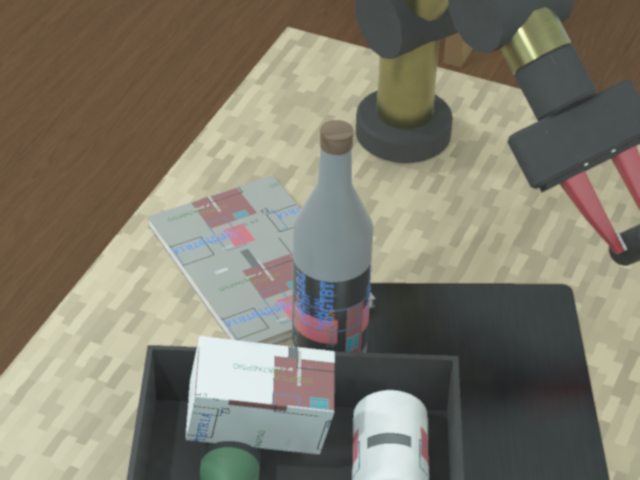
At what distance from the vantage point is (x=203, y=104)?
3.438 meters

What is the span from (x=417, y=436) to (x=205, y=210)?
1.436 ft

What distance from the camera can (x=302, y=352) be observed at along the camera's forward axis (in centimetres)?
147.1

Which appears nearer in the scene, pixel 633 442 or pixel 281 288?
pixel 633 442

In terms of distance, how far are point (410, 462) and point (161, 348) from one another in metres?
0.270

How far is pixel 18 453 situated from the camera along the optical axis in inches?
60.52

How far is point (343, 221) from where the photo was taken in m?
1.474

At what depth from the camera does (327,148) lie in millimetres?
1433

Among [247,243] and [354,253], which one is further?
[247,243]

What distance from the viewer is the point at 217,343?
146.1 cm

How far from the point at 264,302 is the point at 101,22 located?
6.918 ft

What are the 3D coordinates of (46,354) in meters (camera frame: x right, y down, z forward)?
(-0.280, 0.117, 1.637)

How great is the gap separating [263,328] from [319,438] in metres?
0.210

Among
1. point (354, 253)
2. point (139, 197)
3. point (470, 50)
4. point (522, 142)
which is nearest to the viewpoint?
point (354, 253)

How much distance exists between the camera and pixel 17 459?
153.2 cm

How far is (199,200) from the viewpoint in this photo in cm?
180.4

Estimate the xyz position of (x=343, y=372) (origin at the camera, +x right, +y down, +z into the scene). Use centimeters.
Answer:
(2.3, 12.9, 155.4)
